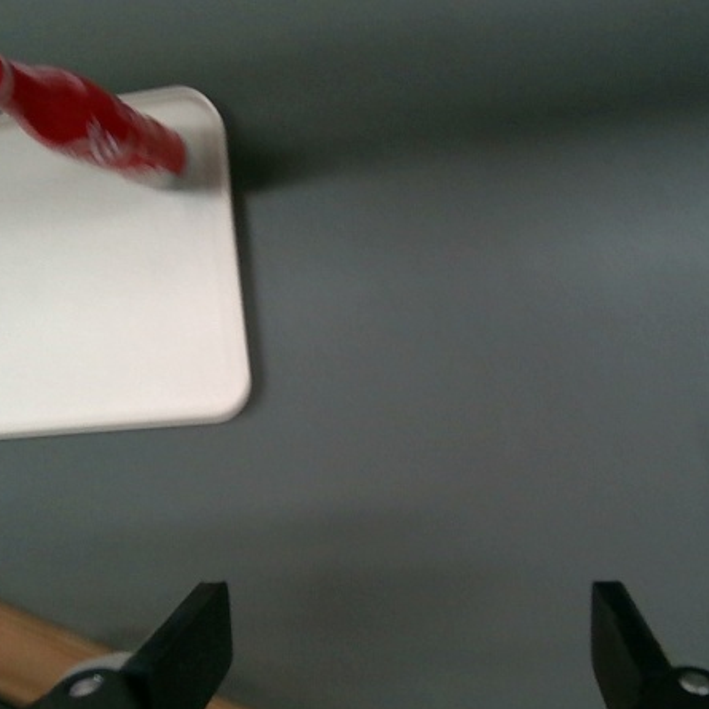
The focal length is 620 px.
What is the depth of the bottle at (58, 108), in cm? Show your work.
True size ≈ 4.8 cm
Opposite edges: (44, 143), (73, 74)
Size in the image = sqrt((73 - 44)^2 + (143 - 74)^2) = 75 px
Distance from the camera = focal length * true size / size in the image = 620 * 4.8 / 75 = 39.7 cm
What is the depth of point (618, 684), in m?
0.11
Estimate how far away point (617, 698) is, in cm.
11.4
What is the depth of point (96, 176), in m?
0.51
